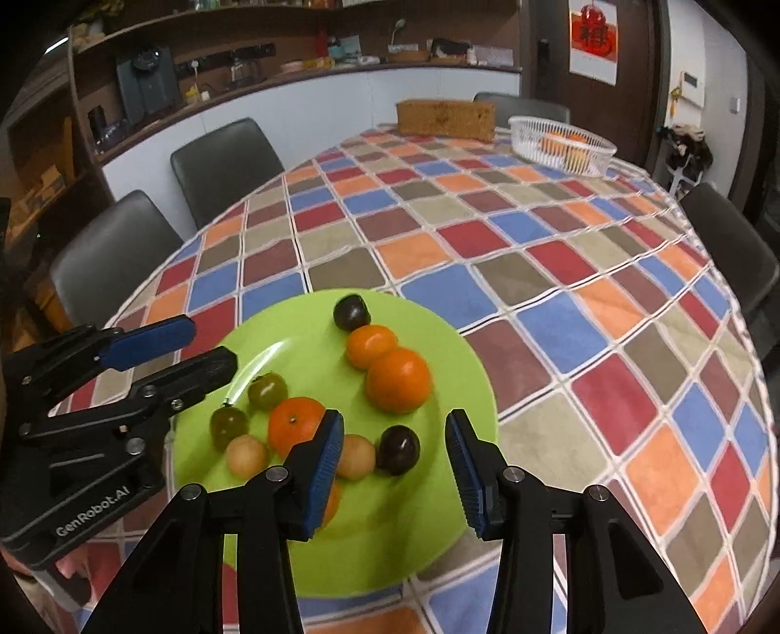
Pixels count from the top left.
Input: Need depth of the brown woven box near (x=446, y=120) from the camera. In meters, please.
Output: Around 0.60 m.
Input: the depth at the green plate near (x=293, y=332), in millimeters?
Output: Around 230 mm.
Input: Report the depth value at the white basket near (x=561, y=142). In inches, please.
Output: Around 17 in.
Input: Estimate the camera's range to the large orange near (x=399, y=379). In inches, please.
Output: Around 7 in.
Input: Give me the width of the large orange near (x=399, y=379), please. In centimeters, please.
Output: Around 4 cm.
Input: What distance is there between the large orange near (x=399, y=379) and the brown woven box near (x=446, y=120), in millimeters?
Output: Around 724 mm.
